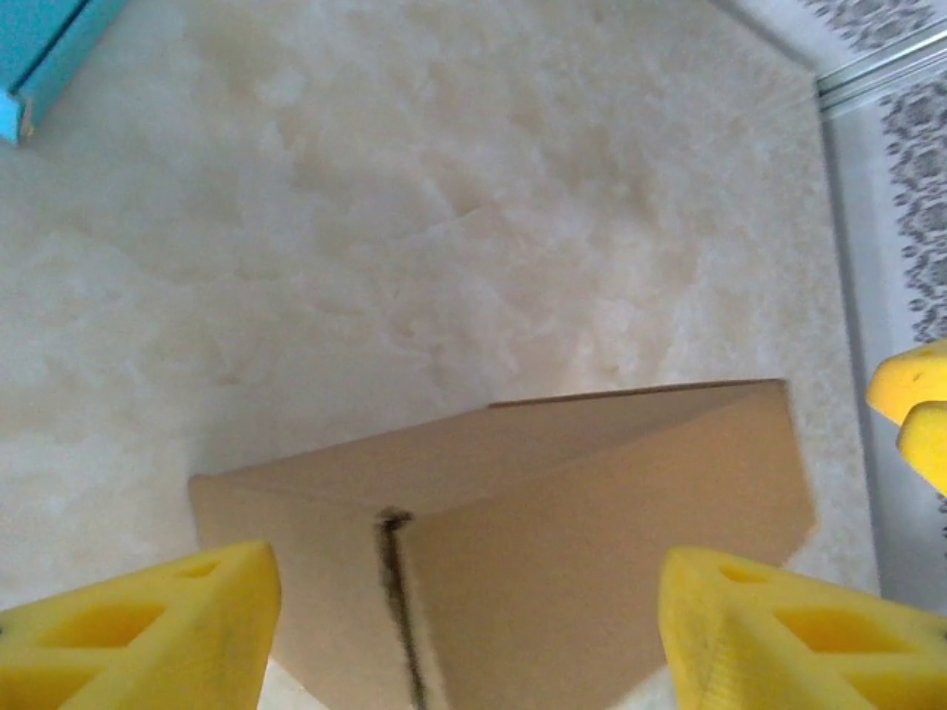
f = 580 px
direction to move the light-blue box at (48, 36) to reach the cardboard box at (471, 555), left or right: right
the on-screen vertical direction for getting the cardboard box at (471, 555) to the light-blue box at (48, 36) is up
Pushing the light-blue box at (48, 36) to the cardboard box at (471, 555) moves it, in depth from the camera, closer
